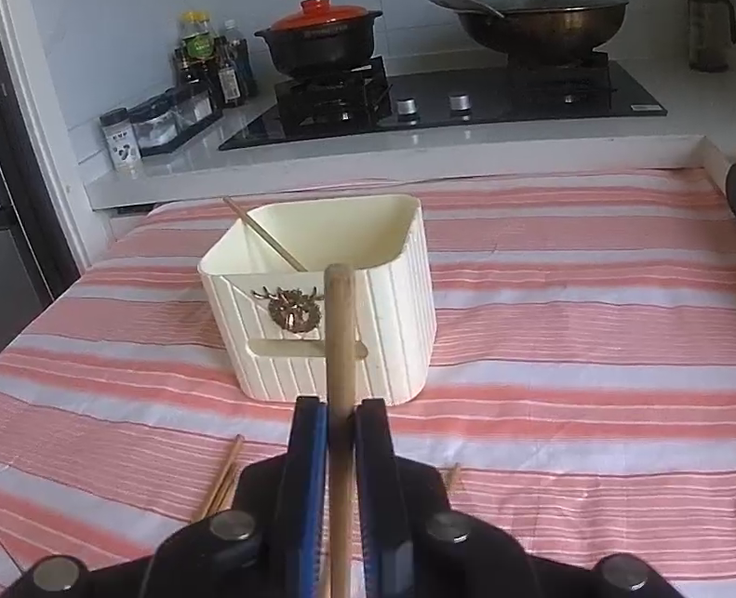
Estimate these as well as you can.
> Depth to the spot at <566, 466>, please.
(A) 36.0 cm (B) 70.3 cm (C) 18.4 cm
A
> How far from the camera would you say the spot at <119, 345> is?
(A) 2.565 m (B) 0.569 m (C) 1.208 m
B
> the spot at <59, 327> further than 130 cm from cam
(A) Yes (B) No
B
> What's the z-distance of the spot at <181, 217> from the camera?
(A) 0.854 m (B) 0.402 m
A
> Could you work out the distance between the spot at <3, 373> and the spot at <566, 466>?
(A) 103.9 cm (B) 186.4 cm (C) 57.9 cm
C
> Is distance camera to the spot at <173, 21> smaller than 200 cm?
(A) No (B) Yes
B
